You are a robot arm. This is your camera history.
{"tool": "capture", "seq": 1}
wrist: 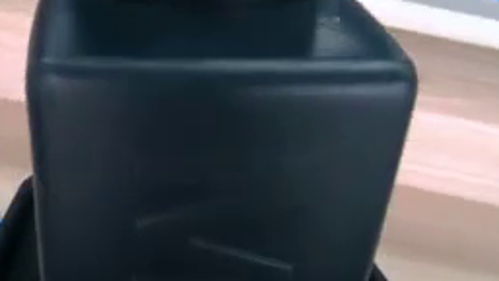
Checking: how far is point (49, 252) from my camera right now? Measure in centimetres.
6.2 cm
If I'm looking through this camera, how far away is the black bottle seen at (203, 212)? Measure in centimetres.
6.2 cm
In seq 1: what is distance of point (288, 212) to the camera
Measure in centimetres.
6.3 cm
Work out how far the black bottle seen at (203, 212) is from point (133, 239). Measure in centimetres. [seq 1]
0.8 cm
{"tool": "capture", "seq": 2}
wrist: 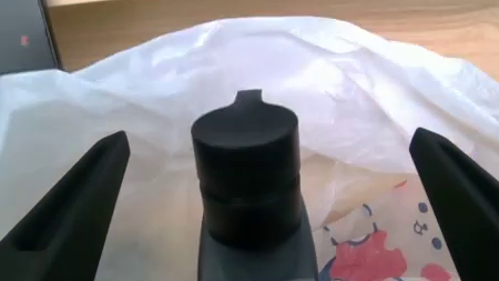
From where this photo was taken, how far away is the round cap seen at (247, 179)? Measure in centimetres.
9.4 cm
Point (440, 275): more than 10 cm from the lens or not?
yes
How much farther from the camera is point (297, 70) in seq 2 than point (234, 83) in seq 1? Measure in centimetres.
13.1 cm
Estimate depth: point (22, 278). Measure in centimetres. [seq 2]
6.5 cm
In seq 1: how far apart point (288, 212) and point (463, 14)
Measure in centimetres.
45.1 cm
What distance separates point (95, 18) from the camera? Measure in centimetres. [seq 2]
39.1 cm
